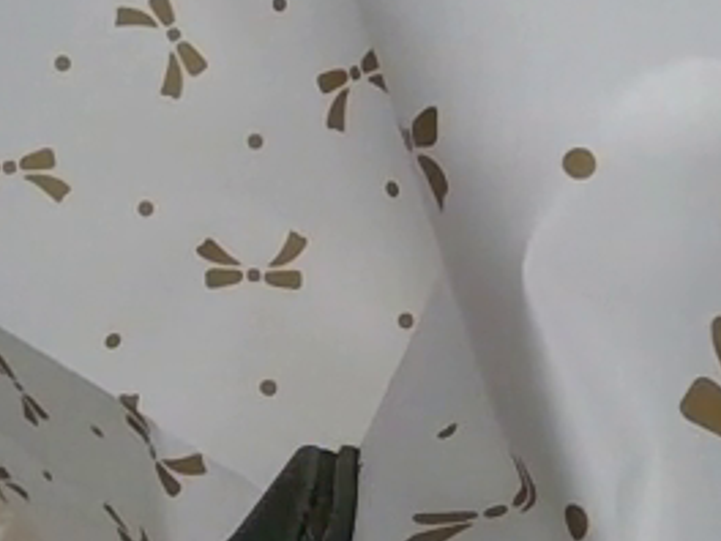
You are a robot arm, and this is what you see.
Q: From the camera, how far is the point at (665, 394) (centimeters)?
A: About 11.3 cm.
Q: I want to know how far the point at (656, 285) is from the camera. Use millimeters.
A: Close to 118 mm.
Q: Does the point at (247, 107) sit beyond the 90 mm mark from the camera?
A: yes
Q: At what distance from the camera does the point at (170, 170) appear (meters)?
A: Around 0.211 m.
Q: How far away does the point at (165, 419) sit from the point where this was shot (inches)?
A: Roughly 8.0 in from the viewpoint.
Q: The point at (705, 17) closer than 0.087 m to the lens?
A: no
